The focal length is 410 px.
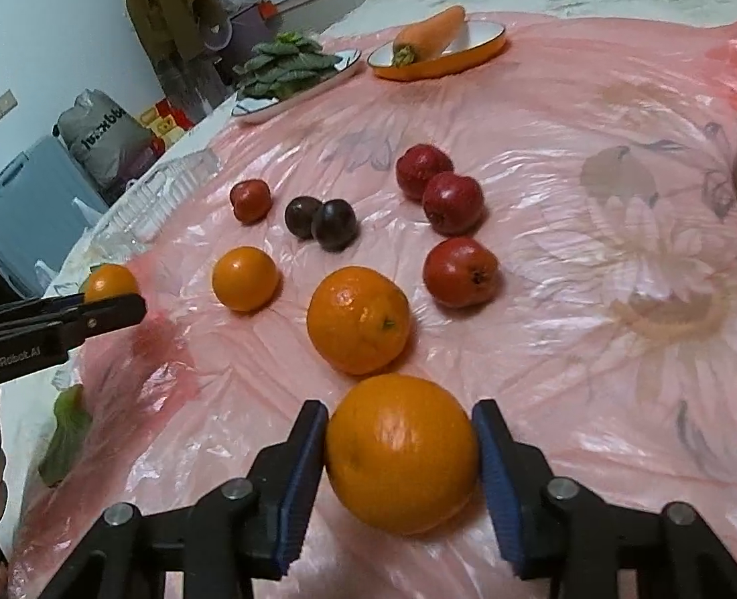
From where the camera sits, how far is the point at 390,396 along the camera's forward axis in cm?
10.2

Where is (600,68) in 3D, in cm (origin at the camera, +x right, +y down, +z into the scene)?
(19.7, -20.3, 27.4)

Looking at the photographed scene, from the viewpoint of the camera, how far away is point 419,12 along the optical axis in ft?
2.063

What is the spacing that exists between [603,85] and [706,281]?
0.684 ft

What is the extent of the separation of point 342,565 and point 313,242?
189mm

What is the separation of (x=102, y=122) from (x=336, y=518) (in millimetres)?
1630

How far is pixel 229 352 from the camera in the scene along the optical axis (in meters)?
0.207

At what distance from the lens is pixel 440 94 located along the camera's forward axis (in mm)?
334

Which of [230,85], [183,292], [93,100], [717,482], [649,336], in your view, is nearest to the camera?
[717,482]

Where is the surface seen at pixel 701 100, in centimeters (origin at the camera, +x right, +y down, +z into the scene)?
(25.1, -15.6, 21.0)

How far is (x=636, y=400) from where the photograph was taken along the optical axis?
4.57 inches

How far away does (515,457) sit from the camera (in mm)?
87

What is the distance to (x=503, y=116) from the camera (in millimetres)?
266

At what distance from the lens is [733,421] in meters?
0.094

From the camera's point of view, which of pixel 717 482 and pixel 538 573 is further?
pixel 717 482

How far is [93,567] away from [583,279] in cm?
18.8

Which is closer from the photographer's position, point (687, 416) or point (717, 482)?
point (717, 482)

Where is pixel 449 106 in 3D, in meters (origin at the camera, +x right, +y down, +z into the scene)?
(0.064, -0.159, 0.307)

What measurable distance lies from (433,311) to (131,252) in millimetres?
336

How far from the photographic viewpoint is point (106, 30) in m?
1.264

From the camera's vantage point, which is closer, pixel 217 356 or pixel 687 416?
pixel 687 416

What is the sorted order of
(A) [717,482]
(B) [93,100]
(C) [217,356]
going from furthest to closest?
(B) [93,100]
(C) [217,356]
(A) [717,482]

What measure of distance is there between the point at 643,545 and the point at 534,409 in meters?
0.075
